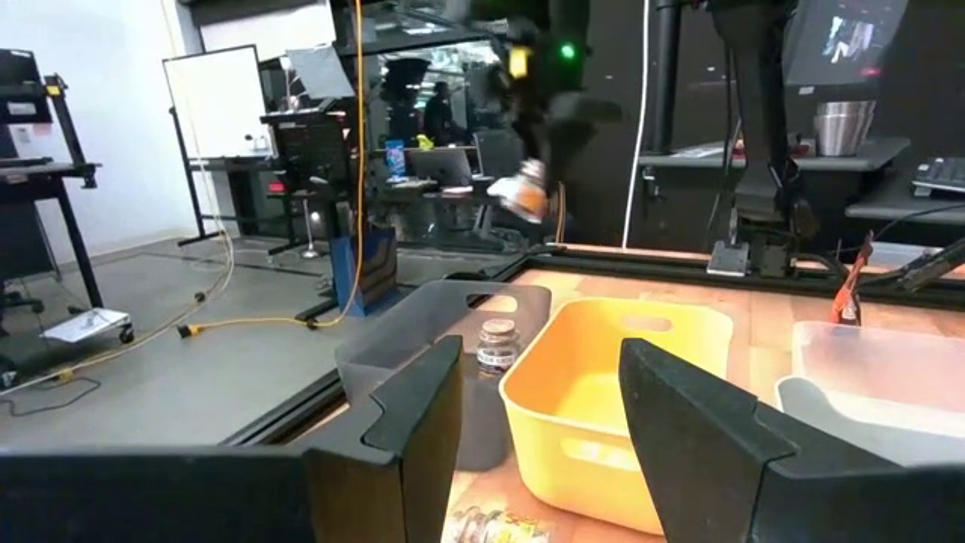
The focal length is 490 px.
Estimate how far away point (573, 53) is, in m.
0.44
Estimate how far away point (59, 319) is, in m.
2.96
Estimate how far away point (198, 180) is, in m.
4.33
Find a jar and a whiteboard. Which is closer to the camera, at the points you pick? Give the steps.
Jar: pixel (498, 352), depth ≈ 44.9 cm
Whiteboard: pixel (213, 77), depth ≈ 365.8 cm
Compare the depths: 44.9 < 365.8
Closer: jar
